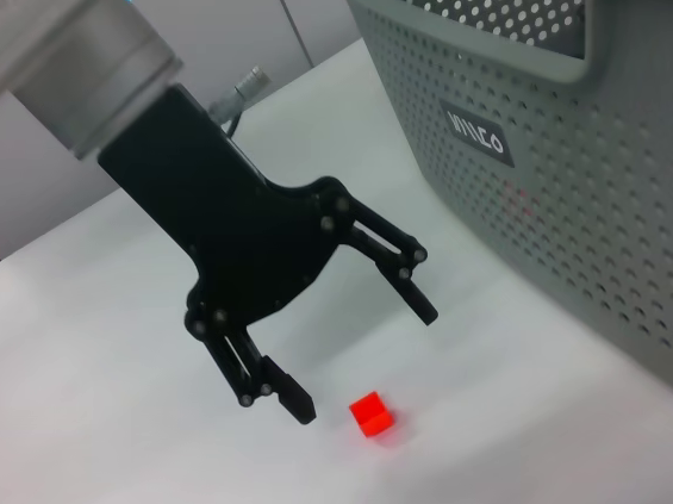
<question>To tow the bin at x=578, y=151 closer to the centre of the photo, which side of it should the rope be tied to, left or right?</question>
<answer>left</answer>
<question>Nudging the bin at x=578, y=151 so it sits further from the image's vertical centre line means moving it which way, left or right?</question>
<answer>right</answer>
